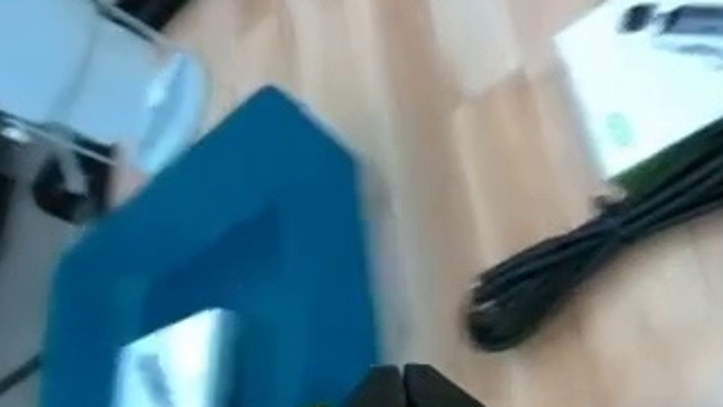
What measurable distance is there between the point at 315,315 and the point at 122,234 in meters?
0.234

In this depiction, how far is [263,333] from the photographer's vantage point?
0.440 m

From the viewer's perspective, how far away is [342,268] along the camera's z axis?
0.368 metres

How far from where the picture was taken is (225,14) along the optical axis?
0.627 meters

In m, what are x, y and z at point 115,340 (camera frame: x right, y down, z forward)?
(-0.184, 0.102, 0.531)

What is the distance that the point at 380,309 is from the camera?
38.2 cm

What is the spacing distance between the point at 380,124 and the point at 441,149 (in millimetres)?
55

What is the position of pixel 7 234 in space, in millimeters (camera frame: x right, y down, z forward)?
(-1684, 149, 3398)

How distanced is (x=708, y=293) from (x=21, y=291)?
3219 mm

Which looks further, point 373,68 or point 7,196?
point 7,196

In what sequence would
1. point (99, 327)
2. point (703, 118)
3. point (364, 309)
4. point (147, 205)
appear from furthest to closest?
point (99, 327) → point (147, 205) → point (364, 309) → point (703, 118)

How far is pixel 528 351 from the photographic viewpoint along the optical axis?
1.025 feet

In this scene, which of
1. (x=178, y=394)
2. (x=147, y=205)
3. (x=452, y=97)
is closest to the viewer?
(x=452, y=97)

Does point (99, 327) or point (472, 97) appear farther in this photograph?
point (99, 327)

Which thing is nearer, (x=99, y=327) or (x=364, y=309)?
(x=364, y=309)

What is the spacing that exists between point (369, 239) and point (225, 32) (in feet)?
0.950

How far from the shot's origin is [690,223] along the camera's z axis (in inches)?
11.20

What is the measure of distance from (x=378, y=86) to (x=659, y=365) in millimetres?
243

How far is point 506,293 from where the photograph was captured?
31.0 centimetres

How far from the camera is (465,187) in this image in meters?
0.372

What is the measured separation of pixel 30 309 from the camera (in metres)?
2.907

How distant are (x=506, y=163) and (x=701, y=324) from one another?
0.125 m

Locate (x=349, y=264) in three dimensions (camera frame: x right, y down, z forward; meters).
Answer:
(-0.007, 0.032, 0.375)
